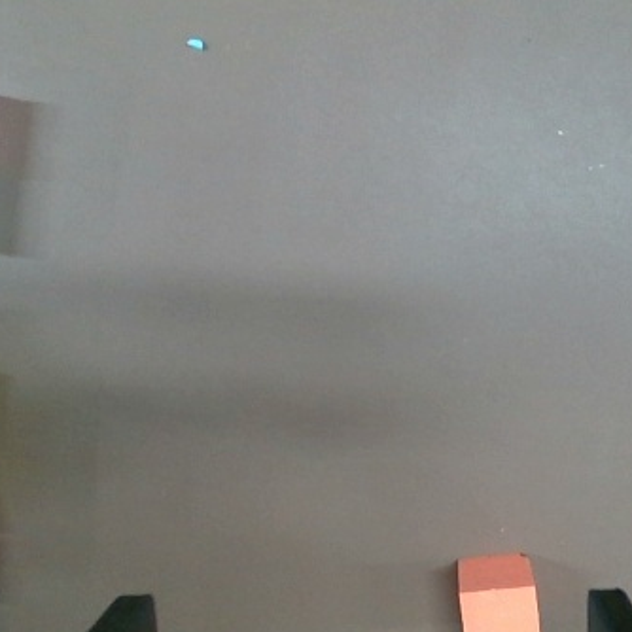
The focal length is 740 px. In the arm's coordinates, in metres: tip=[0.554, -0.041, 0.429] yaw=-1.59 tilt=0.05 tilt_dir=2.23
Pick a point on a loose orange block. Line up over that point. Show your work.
Loose orange block: at (498, 604)
Where the gripper would land: (423, 329)
Offset right in the image ≈ 0.057 m
Offset up in the image ≈ -0.207 m
Image right, in the arm's axes = (cos(yaw), sin(yaw)) = (cos(-1.59), sin(-1.59)) = (-0.019, -1.000)
Image up, in the arm's axes = (-sin(yaw), cos(yaw)) = (1.000, -0.019)
Move = offset right · image right + offset up · image up = 0.057 · (-0.019, -1.000) + (-0.207) · (1.000, -0.019) = (-0.208, -0.053) m
New position = tip + move = (0.554, -0.041) + (-0.208, -0.053) = (0.346, -0.094) m
Length of the move = √((-0.208)² + (-0.053)²) = 0.215 m
Already lined up (within 0.02 m)? 0.215 ≥ 0.02, so no
